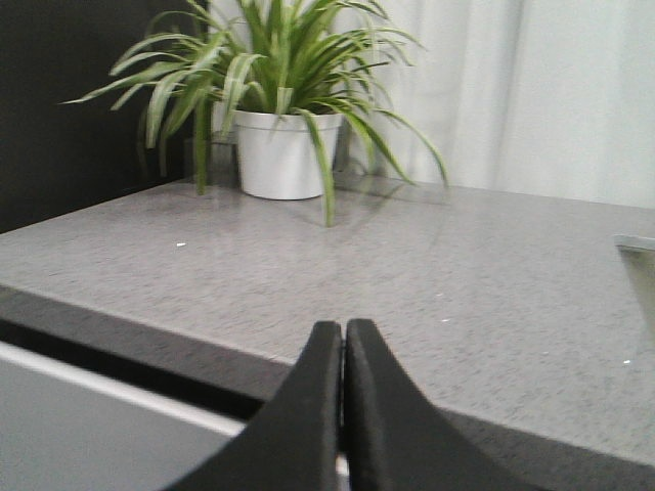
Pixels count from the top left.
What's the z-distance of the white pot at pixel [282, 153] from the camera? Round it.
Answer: 74 centimeters.
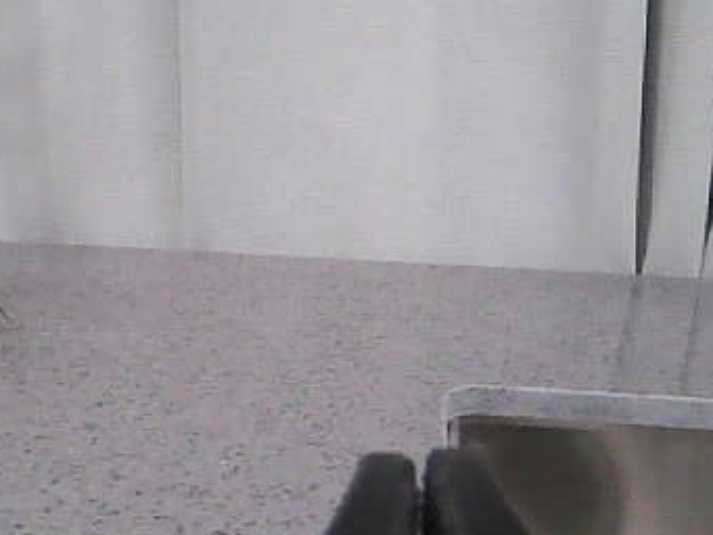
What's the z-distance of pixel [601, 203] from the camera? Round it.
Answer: 62 centimeters.
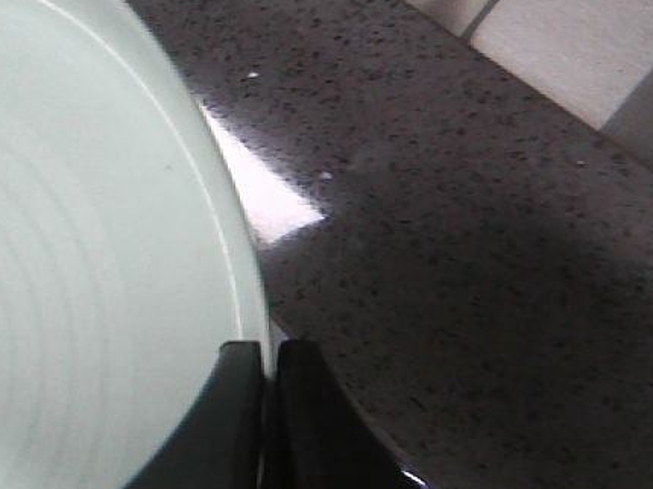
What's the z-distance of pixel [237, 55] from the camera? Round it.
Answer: 28 centimeters.
